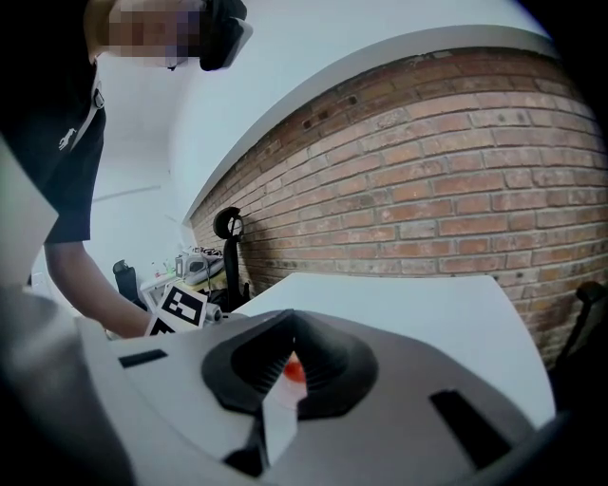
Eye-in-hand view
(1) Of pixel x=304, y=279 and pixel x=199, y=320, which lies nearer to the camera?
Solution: pixel x=199, y=320
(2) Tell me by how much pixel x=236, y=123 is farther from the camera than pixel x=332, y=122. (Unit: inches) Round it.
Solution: approx. 3 inches
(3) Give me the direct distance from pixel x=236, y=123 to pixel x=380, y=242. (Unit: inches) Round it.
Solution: approx. 29 inches
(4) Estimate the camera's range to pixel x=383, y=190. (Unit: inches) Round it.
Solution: approx. 15 inches
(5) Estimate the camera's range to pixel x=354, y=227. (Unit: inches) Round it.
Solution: approx. 19 inches
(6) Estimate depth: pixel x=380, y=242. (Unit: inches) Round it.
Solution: approx. 17 inches
